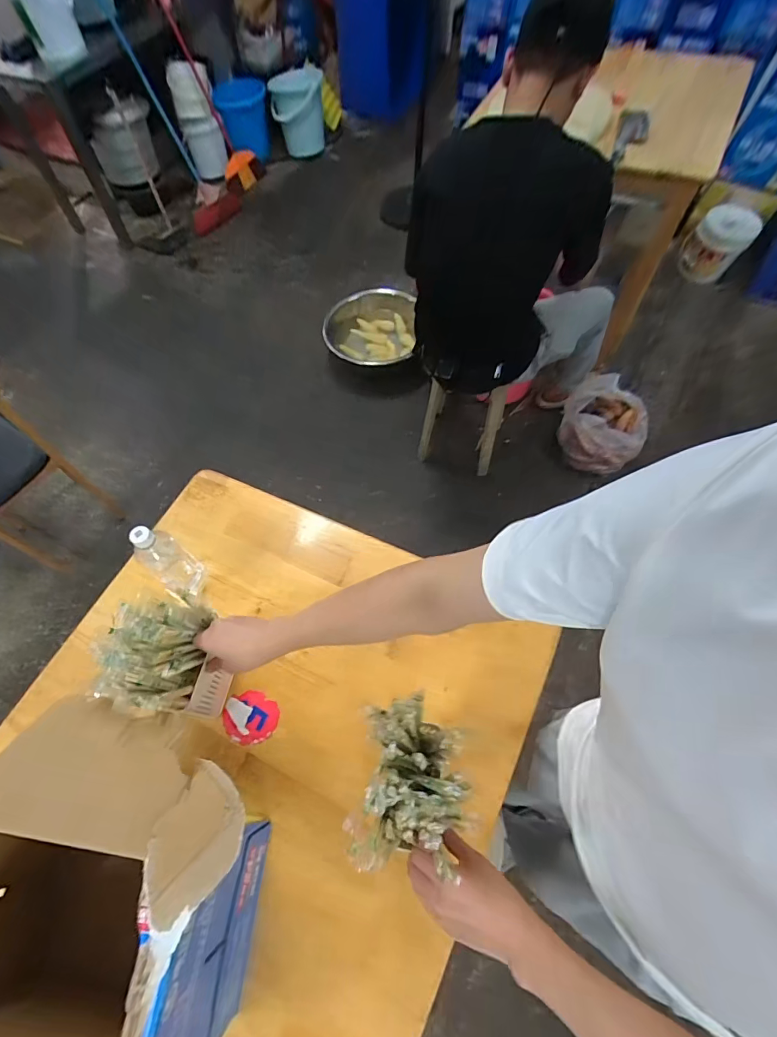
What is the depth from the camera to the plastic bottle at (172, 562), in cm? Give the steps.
Opposite edges: (131, 530), (202, 594)
True span across the line of sight ≈ 15.8 cm
Apparent span = √((202 - 131)² + (594 - 530)²) = 96 px
Focal length ≈ 430 px
Distance = focal length · true span / apparent span = 430 · 15.8 / 96 = 70.8 cm
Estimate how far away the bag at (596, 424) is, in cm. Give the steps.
Opposite edges: (602, 373), (602, 476)
True span across the line of sight ≈ 37.2 cm
Apparent span = 476 - 373 = 103 px
Distance = focal length · true span / apparent span = 430 · 37.2 / 103 = 155.3 cm
